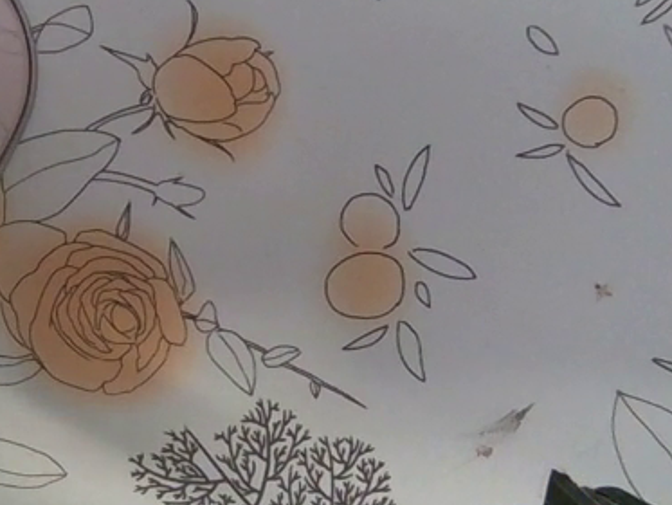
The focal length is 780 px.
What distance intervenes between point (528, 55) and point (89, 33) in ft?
0.22

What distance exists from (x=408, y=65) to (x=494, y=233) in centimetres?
3.0

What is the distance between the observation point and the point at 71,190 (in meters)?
0.12

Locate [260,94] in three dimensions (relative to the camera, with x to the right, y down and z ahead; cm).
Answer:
(-1.2, -2.4, 12.0)

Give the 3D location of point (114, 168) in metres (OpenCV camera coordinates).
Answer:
(-0.035, -0.013, 0.118)

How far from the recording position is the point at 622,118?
0.425 ft

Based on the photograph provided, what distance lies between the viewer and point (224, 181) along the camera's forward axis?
0.12 m

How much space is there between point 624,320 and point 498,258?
2.3 cm

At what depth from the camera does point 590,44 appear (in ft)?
0.42

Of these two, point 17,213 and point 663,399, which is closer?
point 17,213

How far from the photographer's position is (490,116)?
4.97 inches

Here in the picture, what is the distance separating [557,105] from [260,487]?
0.253 ft

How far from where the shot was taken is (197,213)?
121 mm

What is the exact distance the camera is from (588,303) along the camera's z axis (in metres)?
0.13

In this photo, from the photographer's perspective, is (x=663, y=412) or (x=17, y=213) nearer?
(x=17, y=213)

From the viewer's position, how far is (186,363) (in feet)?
0.41

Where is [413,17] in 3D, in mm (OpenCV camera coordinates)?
(11, -36, 122)

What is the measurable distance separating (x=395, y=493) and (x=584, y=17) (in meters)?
0.08

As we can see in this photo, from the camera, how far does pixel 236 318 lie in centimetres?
12.4

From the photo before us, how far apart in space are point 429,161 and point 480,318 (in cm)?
2.7
